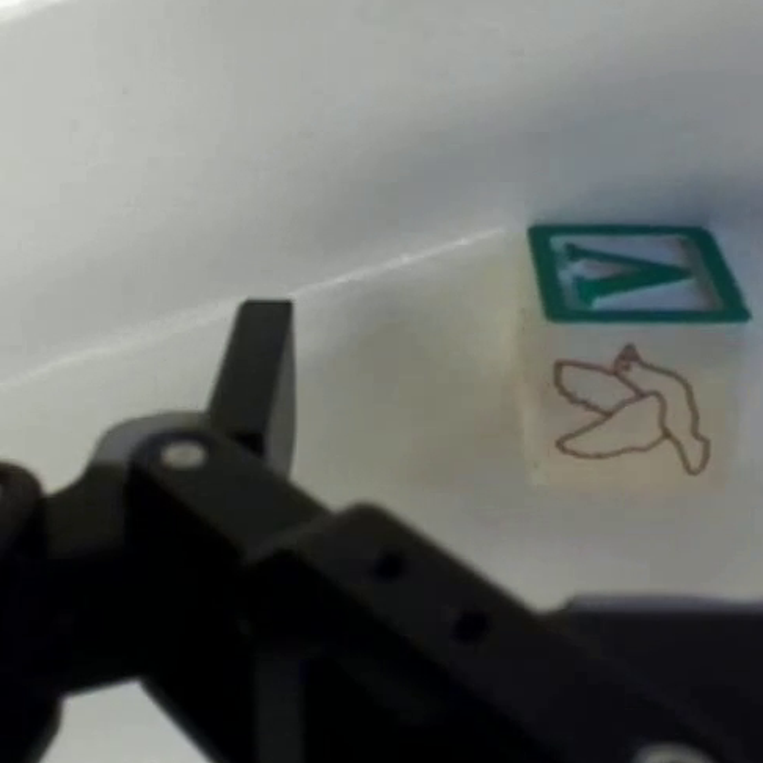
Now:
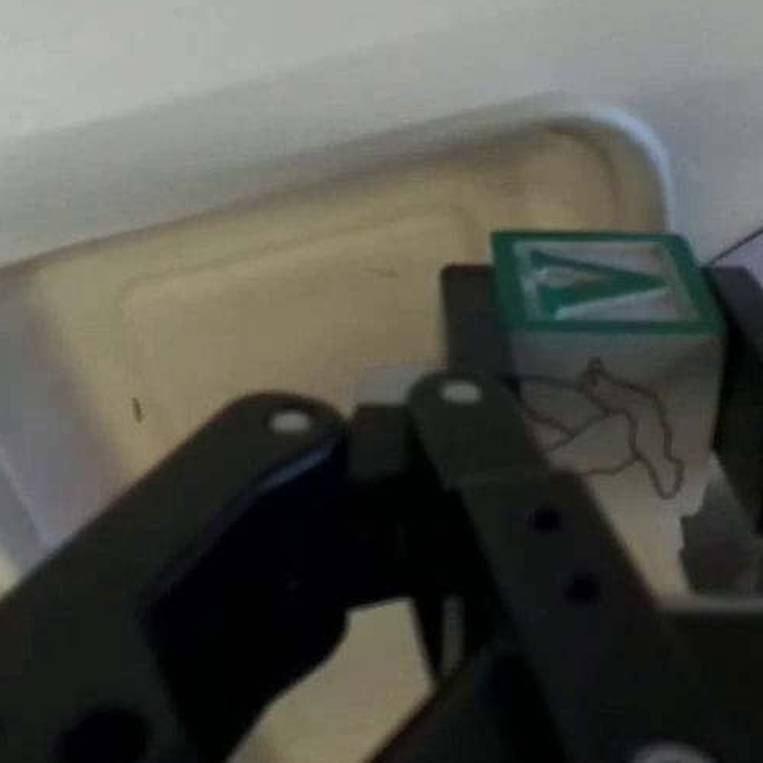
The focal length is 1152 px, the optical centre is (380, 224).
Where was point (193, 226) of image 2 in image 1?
out of view
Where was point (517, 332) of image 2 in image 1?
on the gripper
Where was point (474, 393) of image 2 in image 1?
on the gripper
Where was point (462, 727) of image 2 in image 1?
on the gripper
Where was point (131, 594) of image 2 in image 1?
on the gripper
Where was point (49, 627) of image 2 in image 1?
on the gripper
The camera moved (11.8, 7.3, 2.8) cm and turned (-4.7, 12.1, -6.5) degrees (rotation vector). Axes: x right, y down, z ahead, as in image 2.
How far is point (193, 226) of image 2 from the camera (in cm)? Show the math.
In image 1: out of view, so can't triangulate
Depth: about 22.5 cm
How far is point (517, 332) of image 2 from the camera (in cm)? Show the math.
In image 1: it moves with the camera, so can't triangulate
Depth: about 15.0 cm
